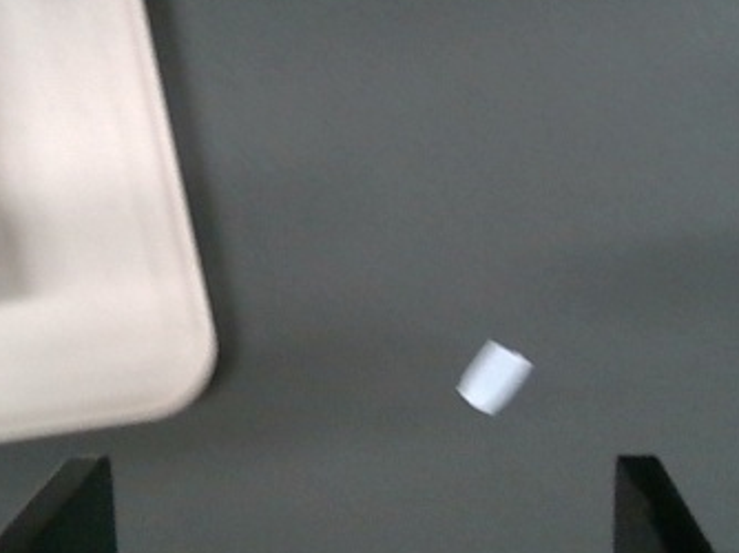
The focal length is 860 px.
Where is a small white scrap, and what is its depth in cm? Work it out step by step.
Position in the image: (492, 374)
Endpoints: (472, 407), (514, 351)
Span in the image = √((514 − 472)² + (407 − 351)²) = 70 px
Physical span ≈ 3.1 cm
Depth = focal length × physical span / span in the image = 860 × 3.1 / 70 = 38.1 cm
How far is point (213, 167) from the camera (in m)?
0.346
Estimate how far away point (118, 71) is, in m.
0.335
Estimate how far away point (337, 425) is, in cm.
37.0
